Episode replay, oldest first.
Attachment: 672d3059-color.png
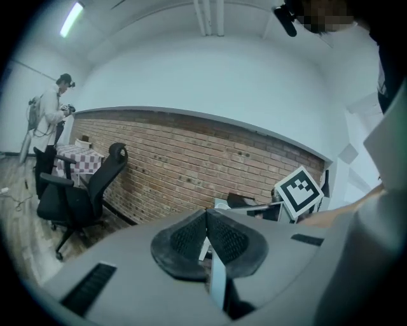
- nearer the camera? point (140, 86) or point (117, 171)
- Point (117, 171)
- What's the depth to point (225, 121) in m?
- Around 0.771 m
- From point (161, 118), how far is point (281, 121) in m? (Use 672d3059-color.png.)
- Around 1.133 m
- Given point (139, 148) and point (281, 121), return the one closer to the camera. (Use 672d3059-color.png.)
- Point (281, 121)
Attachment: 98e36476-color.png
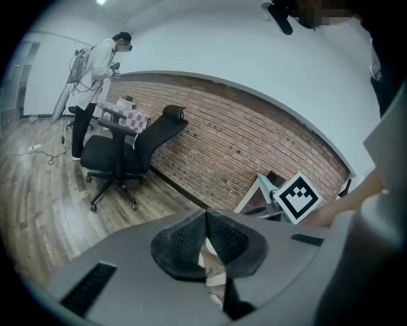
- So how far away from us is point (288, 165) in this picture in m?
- Around 0.792 m
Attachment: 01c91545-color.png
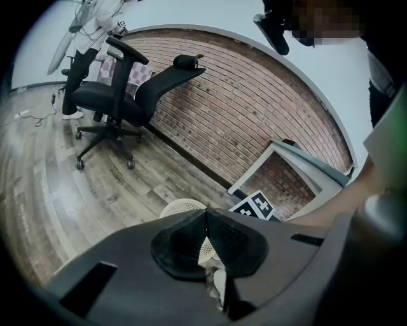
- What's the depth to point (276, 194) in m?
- Around 0.965 m
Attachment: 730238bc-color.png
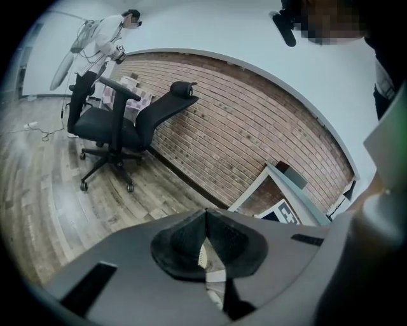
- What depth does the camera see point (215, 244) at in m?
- Around 0.085 m
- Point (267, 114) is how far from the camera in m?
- Around 0.746 m
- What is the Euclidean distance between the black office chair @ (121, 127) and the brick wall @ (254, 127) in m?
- Around 1.022 m
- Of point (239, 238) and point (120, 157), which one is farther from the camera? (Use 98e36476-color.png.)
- Point (120, 157)
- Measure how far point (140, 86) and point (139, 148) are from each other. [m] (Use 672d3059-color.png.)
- Around 0.719 m
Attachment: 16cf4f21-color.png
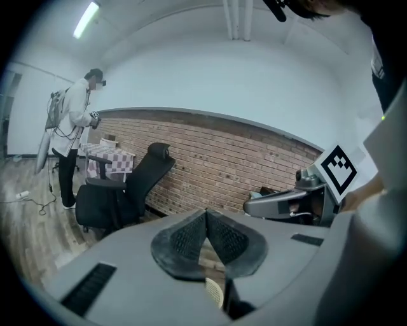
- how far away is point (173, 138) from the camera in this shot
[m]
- Around 1.121 m
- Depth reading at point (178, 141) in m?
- Around 1.106 m
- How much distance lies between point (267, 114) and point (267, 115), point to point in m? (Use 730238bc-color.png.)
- Around 0.014 m
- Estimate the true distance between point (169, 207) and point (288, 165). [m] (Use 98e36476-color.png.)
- Around 1.328 m
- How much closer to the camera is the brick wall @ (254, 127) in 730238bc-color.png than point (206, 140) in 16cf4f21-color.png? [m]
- 0.226 m
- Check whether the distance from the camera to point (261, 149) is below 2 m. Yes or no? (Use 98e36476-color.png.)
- Yes
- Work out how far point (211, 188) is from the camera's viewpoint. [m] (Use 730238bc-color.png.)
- Around 1.091 m
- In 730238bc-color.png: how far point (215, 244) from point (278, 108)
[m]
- Around 1.083 m
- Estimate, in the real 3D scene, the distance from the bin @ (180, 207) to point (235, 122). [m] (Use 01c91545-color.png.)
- Around 0.847 m
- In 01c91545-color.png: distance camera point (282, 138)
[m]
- Around 0.765 m
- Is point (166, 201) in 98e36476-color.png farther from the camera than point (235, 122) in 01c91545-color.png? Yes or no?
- Yes
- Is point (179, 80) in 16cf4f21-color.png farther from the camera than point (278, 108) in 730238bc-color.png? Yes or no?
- Yes
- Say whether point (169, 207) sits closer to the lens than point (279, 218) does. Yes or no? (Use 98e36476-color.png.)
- No
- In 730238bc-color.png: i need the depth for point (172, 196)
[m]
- Around 0.902 m
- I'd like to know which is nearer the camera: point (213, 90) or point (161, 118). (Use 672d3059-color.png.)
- Point (213, 90)
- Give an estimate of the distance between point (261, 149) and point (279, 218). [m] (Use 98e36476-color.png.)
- Around 0.883 m
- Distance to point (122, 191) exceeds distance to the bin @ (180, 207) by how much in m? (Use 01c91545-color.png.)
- Around 0.065 m
